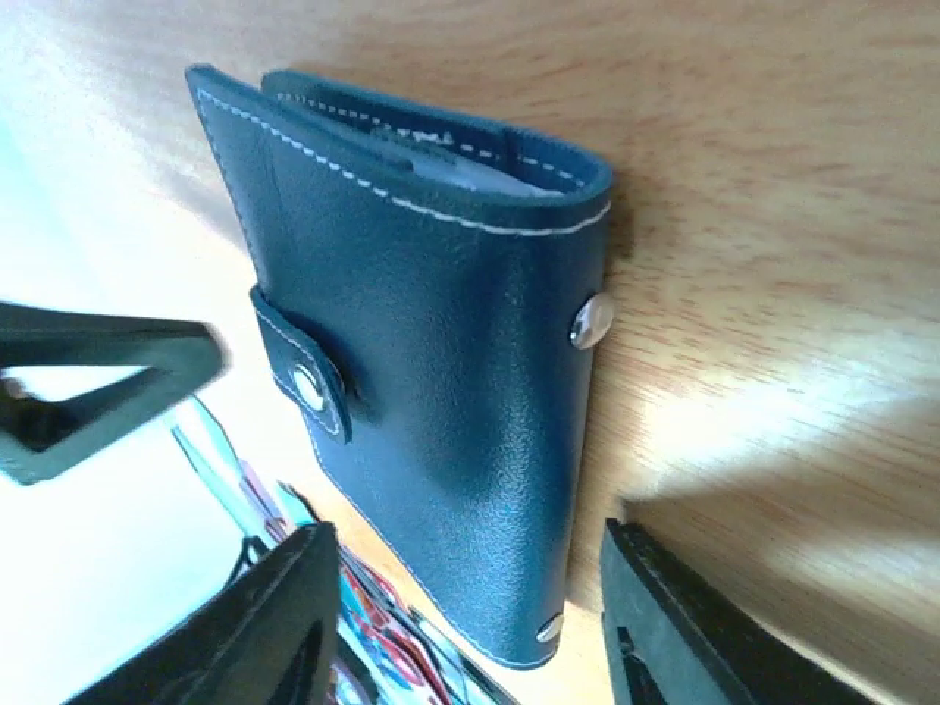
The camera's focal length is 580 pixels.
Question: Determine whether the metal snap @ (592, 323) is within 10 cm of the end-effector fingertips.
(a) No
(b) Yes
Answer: (b) Yes

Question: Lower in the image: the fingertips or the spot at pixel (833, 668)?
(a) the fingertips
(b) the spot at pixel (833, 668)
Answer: (b) the spot at pixel (833, 668)

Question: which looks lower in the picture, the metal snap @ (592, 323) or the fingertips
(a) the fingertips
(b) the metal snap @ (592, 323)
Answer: (a) the fingertips

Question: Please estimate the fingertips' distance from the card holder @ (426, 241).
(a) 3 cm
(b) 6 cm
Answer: (b) 6 cm

